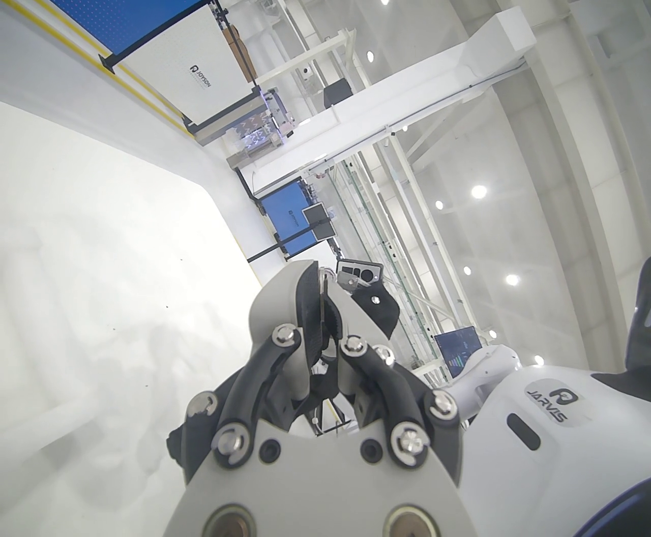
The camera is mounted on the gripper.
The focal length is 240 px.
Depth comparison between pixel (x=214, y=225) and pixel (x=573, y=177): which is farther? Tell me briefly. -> Of pixel (x=214, y=225) and pixel (x=573, y=177), the one farther from the camera is pixel (x=573, y=177).
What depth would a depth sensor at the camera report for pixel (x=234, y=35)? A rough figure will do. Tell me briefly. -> Relative to the camera, pixel (x=234, y=35) sits at a depth of 11 ft.
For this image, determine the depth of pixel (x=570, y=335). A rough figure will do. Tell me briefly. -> The camera sees pixel (x=570, y=335) at a depth of 13 ft.
